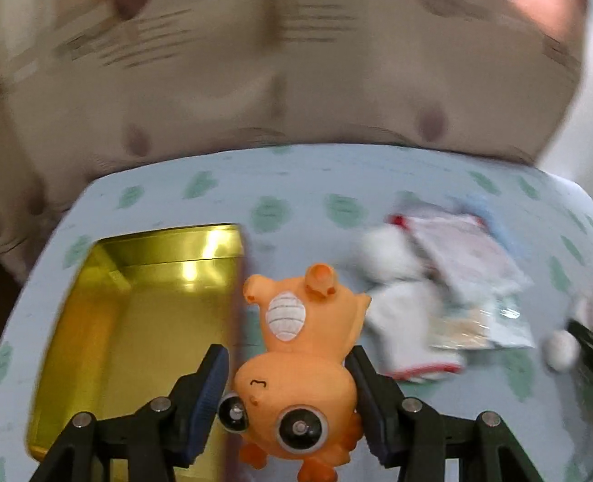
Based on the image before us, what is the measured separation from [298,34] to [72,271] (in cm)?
43.8

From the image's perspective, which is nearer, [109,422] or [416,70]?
[109,422]

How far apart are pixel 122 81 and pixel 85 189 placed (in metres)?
0.274

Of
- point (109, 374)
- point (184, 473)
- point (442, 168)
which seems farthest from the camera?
point (442, 168)

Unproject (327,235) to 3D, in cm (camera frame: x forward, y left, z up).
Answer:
(30.9, -3.4, 0.7)

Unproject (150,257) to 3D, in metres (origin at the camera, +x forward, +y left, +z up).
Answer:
(0.271, 0.157, -0.015)

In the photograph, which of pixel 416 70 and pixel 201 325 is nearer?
pixel 201 325

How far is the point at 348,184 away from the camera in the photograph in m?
0.381

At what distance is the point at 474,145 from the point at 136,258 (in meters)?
0.571

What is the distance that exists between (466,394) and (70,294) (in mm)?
373

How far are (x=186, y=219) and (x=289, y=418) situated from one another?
1.033ft

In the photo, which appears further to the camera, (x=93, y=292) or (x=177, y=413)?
(x=93, y=292)

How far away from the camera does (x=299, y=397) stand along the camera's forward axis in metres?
0.077

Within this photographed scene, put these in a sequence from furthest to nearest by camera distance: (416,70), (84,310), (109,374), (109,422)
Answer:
(416,70), (84,310), (109,374), (109,422)

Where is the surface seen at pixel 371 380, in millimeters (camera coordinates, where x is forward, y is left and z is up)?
(85, -26, -47)

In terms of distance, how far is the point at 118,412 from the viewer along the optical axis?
168 mm

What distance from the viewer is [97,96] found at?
1.111 feet

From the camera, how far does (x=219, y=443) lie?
12.1 centimetres

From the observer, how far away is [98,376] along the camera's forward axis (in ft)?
0.621

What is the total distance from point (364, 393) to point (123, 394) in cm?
21.4

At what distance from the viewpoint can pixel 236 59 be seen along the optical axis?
1.109 ft

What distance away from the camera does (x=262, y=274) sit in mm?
273

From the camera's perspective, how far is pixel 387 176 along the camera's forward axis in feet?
1.299
